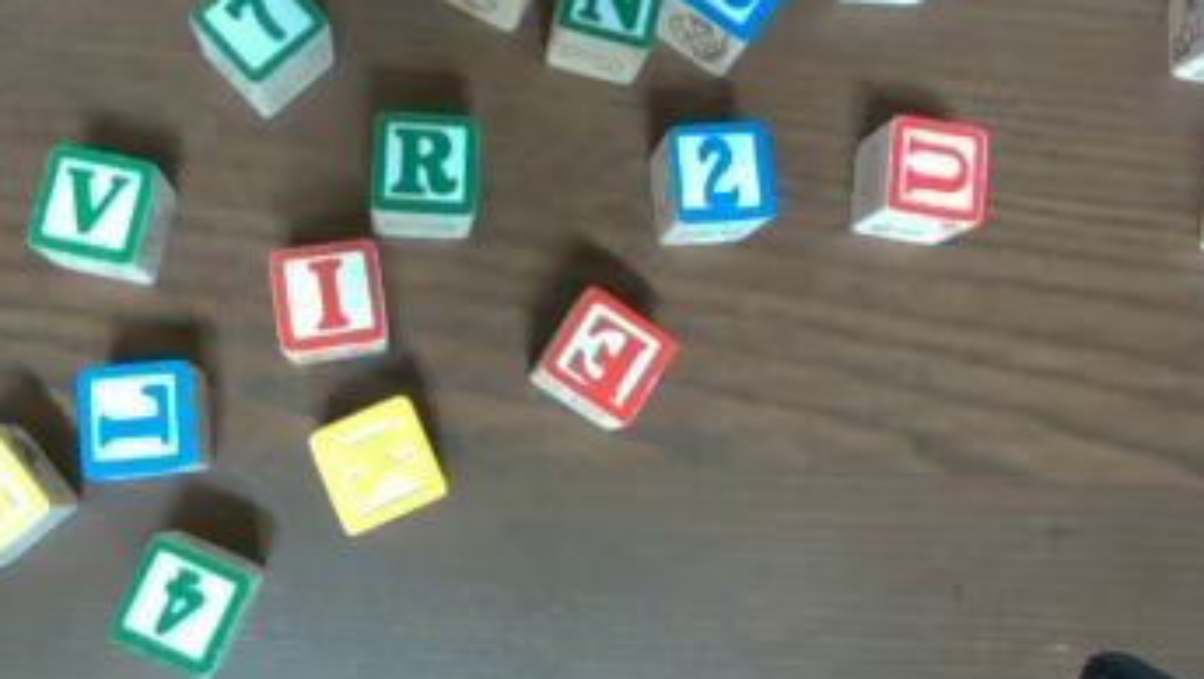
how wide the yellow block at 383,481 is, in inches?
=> approximately 1.2 inches
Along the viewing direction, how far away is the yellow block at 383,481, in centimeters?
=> approximately 31.5 centimeters
